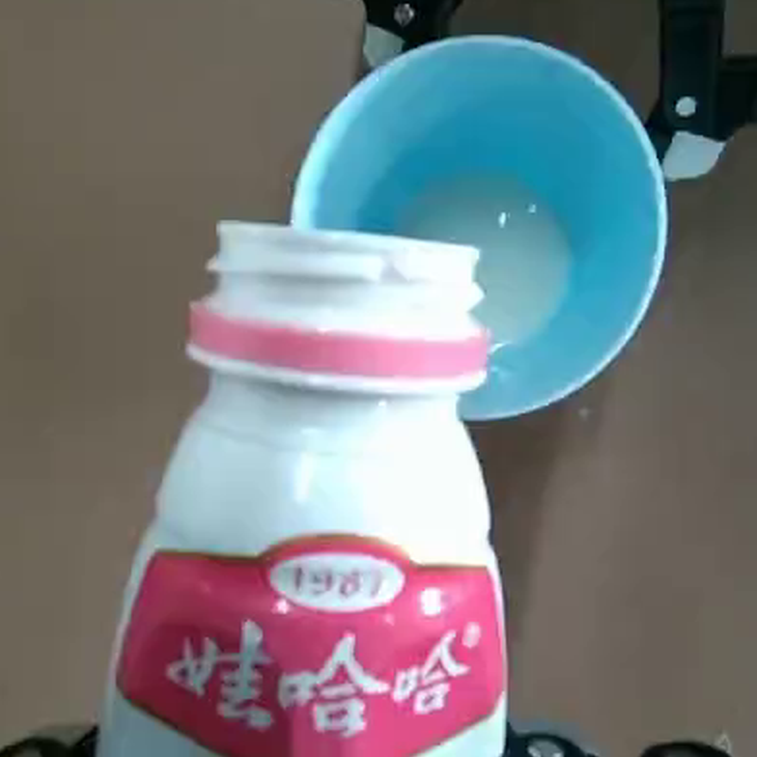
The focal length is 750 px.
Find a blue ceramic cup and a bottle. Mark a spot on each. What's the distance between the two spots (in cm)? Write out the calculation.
Blue ceramic cup: at (489, 141), depth ≈ 19.6 cm
Bottle: at (306, 715), depth ≈ 8.5 cm
Difference in the image plane ≈ 11.5 cm
Depth difference = 19.6 - 8.5 = 11.1 cm
Distance = √(difference in the image plane² + depth difference²) = √(11.5² + 11.1²) = 16.0 cm
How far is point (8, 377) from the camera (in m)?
0.261
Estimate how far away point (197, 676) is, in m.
0.087
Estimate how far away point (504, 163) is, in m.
0.207
